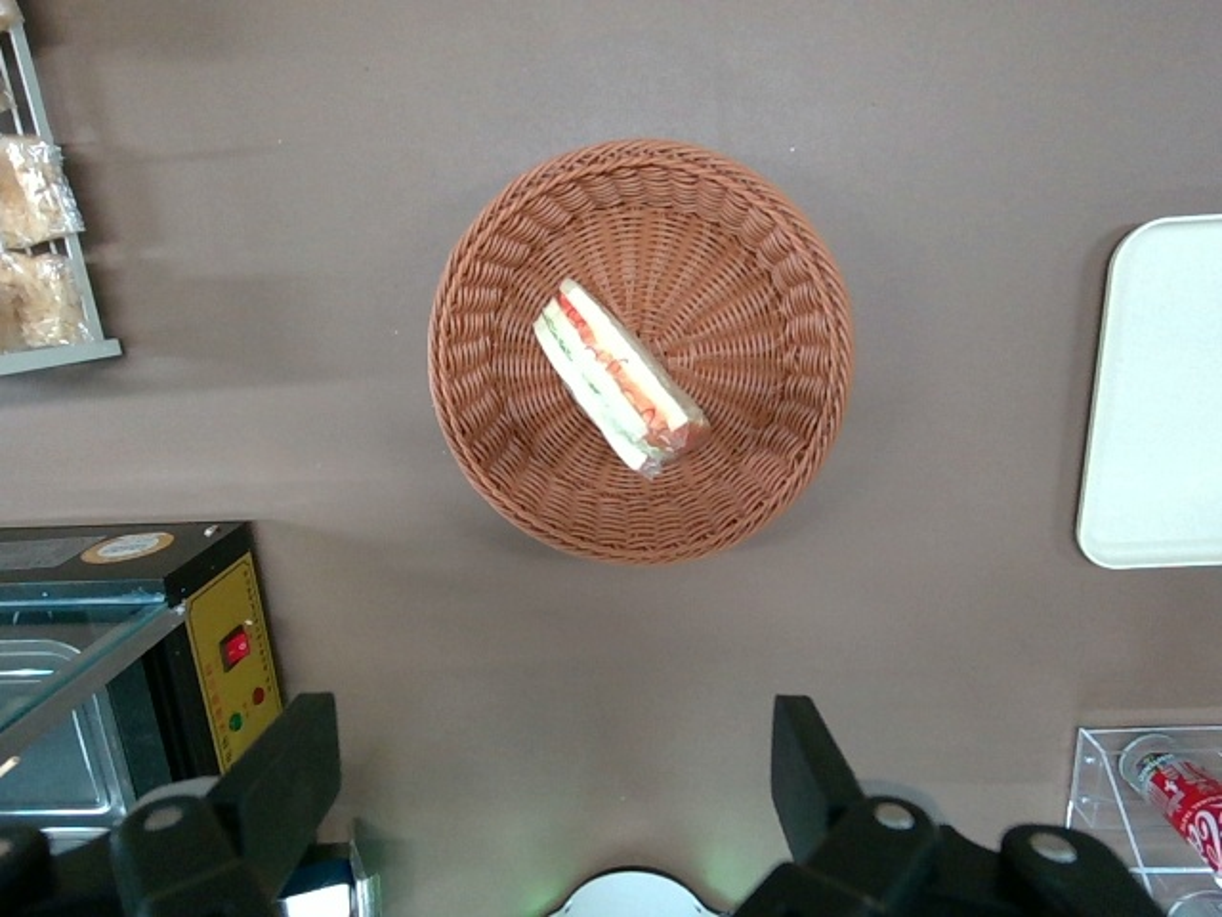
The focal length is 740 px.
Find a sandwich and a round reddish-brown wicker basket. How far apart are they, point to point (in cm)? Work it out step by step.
Sandwich: pixel (615, 379), depth ≈ 46.7 cm
Round reddish-brown wicker basket: pixel (762, 251), depth ≈ 51.5 cm
Gap in the image plane ≈ 14.0 cm
Depth gap = 51.5 − 46.7 = 4.8 cm
Total distance = √(gap in the image plane² + depth gap²) = √(14.0² + 4.8²) = 14.8 cm
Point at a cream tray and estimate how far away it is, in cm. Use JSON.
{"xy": [1156, 402], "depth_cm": 55.7}
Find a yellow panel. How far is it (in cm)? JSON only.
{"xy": [216, 612], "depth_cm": 56.2}
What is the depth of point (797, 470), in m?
0.524
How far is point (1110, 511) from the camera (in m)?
0.582
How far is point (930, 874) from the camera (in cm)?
9.7
